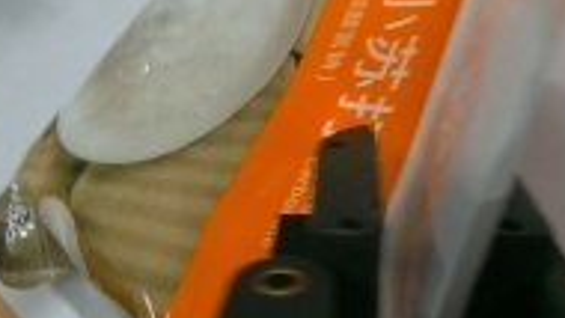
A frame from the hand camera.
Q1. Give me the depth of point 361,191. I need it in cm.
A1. 9cm

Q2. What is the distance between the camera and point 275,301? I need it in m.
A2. 0.07m

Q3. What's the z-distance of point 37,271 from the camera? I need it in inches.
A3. 8in

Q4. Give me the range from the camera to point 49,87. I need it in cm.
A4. 25cm

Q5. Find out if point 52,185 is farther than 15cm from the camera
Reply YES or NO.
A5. YES

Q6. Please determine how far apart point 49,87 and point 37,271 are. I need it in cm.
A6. 8cm

